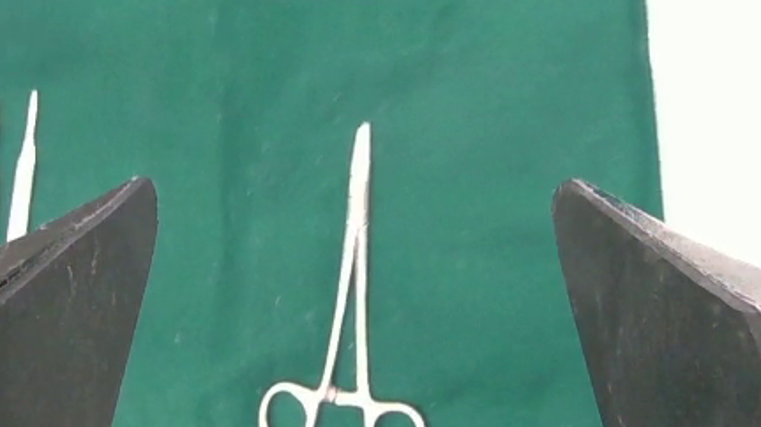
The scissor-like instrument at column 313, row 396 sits 173 millimetres from the gripper's fingertips.
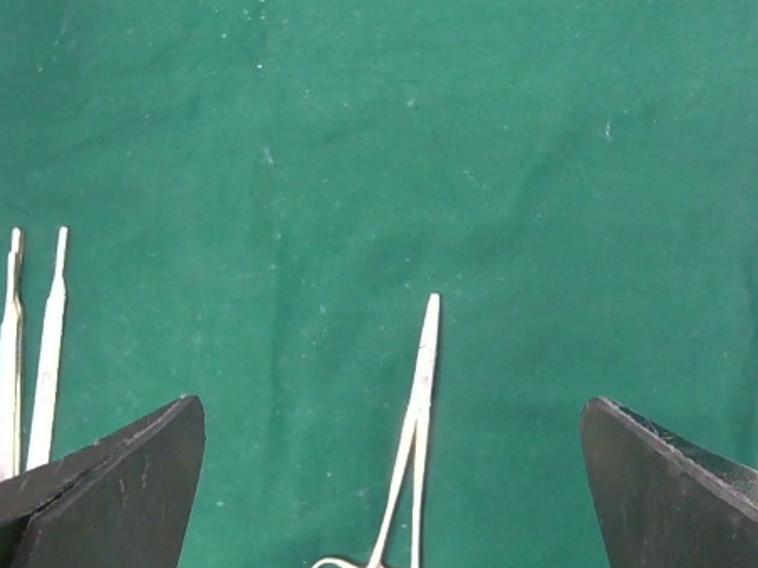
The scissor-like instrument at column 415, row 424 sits 106 millimetres from the gripper's fingertips.
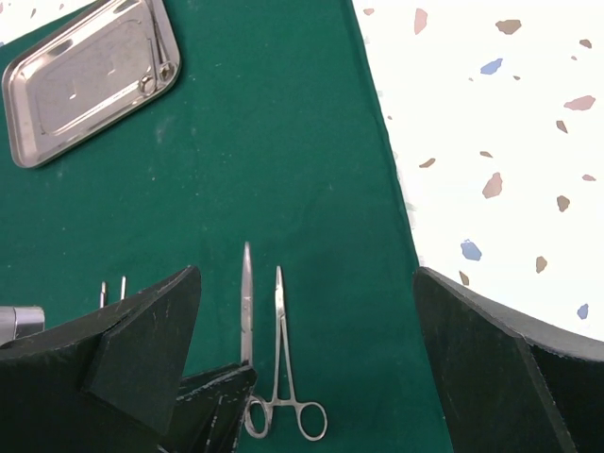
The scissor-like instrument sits 205 millimetres from the gripper's fingertips.
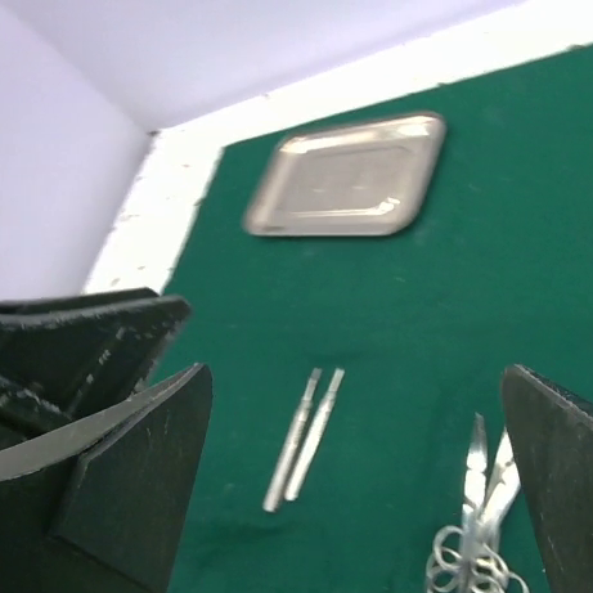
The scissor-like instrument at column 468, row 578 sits 264 millimetres from the gripper's fingertips.
